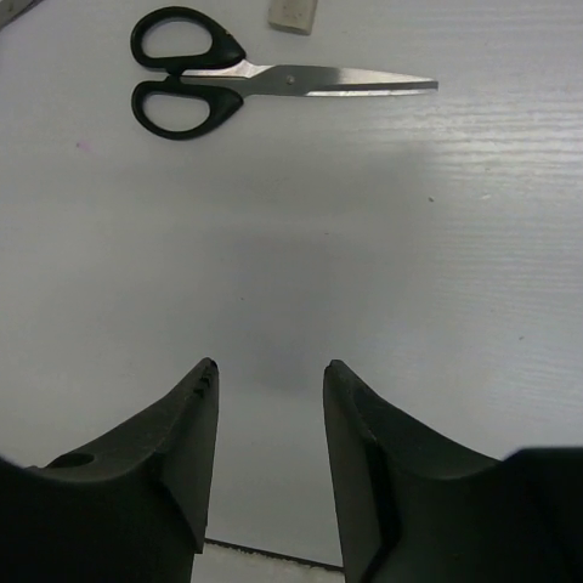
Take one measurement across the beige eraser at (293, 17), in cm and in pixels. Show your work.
Actual span ≈ 2.2 cm
Edge pixels: (269, 17), (313, 17)
Apparent span = 313 - 269 = 44 px
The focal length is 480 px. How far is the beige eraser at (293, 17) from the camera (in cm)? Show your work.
Distance = focal length * actual span / apparent span = 480 * 2.2 / 44 = 24.0 cm
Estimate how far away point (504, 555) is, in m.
0.04
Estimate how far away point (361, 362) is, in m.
0.27
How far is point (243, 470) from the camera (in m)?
0.31
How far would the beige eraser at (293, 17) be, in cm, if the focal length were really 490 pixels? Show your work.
Distance = focal length * actual span / apparent span = 490 * 2.2 / 44 = 24.5 cm
